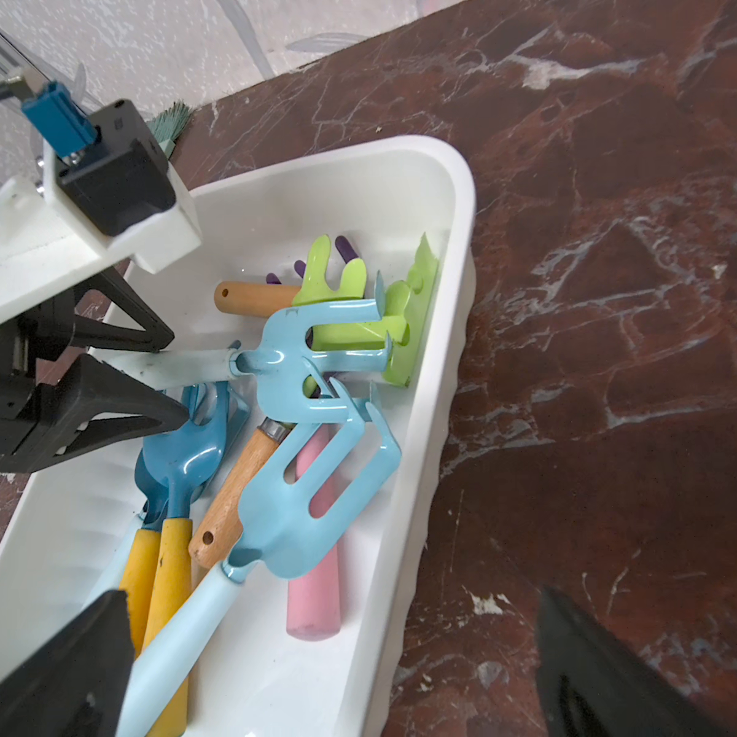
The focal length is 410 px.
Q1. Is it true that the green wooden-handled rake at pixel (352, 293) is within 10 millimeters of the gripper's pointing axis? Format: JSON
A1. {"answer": false}

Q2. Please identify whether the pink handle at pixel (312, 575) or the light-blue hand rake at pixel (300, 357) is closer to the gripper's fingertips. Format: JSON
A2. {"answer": "pink handle"}

